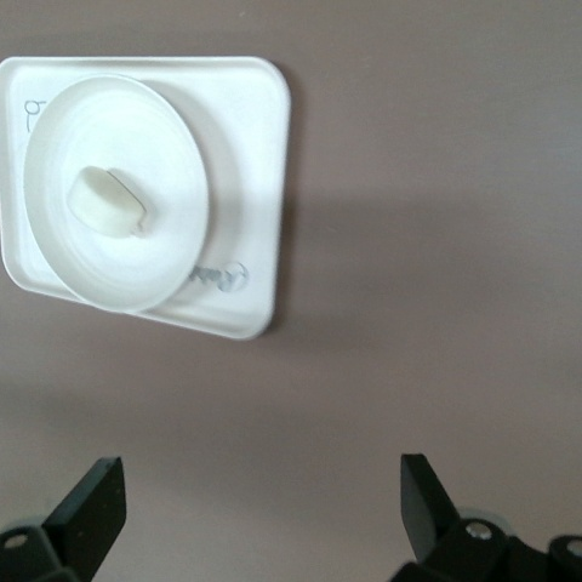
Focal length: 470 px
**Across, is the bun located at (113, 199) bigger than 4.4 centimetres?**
Yes

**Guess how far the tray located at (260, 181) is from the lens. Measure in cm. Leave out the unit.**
37.6

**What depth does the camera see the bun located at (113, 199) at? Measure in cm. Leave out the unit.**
39.7

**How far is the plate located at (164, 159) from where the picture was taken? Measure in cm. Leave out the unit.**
40.3

